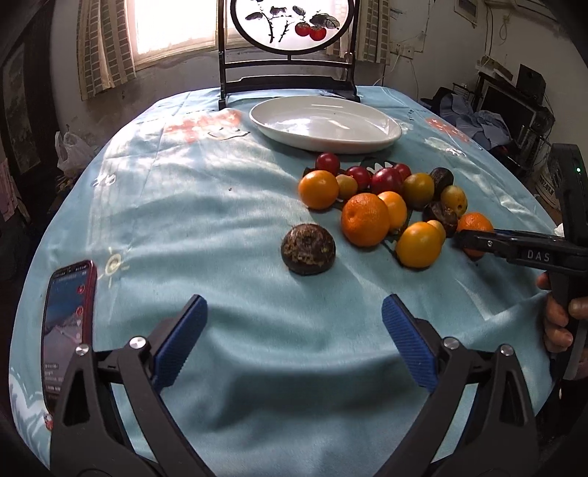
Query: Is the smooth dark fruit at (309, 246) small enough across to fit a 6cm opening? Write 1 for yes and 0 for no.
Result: 1
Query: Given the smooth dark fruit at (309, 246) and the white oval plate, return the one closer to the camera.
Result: The smooth dark fruit
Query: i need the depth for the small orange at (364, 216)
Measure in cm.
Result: 17.3cm
